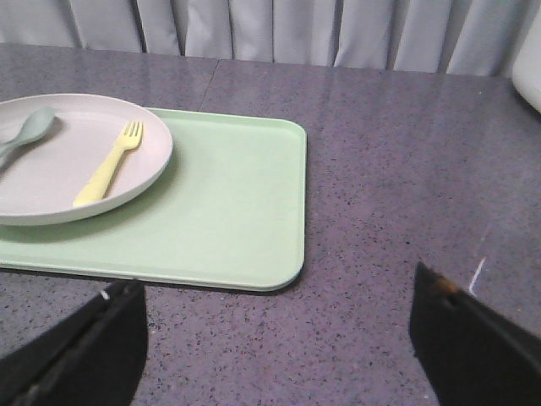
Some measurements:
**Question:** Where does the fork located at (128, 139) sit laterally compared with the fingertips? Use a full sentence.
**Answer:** The side-to-side move that centers the gripper on the fork located at (128, 139) is 16.6 cm left.

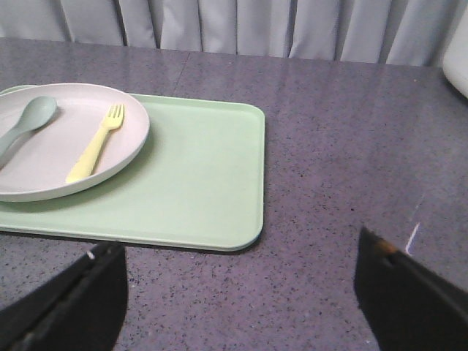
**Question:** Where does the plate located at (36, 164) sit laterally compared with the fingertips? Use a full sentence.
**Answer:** The side-to-side move that centers the gripper on the plate located at (36, 164) is 22.5 cm left.

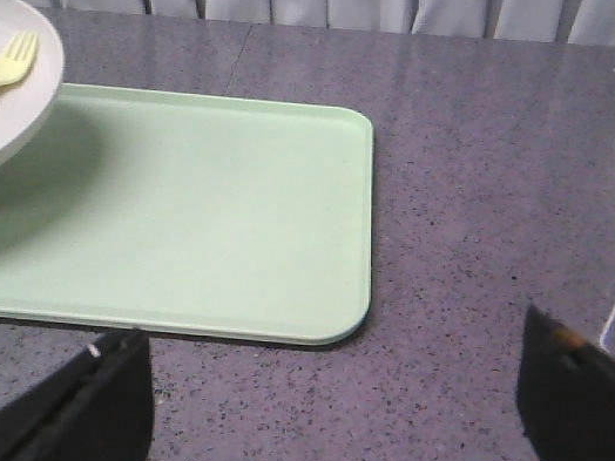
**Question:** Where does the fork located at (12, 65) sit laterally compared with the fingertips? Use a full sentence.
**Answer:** The side-to-side move that centers the gripper on the fork located at (12, 65) is 22.7 cm left.

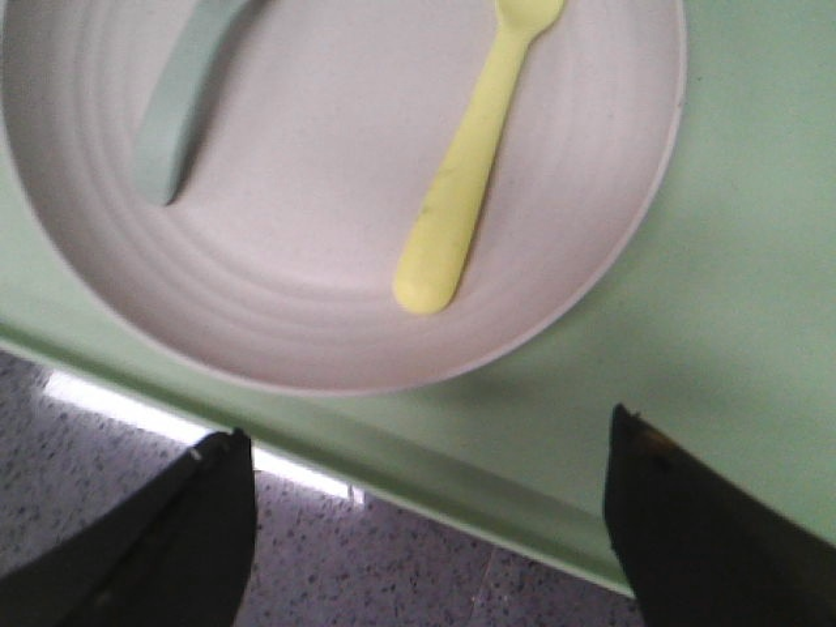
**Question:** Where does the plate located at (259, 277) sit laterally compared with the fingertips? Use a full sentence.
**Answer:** The side-to-side move that centers the gripper on the plate located at (259, 277) is 6.0 cm left.

